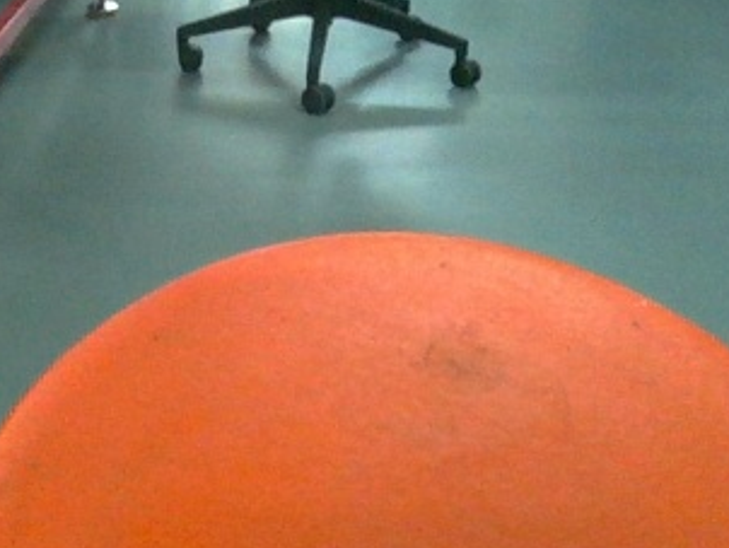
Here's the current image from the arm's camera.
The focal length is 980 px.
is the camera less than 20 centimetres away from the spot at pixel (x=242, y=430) yep
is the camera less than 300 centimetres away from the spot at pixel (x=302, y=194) yep
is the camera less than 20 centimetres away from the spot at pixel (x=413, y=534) yep
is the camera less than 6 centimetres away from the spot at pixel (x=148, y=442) nope
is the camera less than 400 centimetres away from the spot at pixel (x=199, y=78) yep
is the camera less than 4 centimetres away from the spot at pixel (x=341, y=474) nope
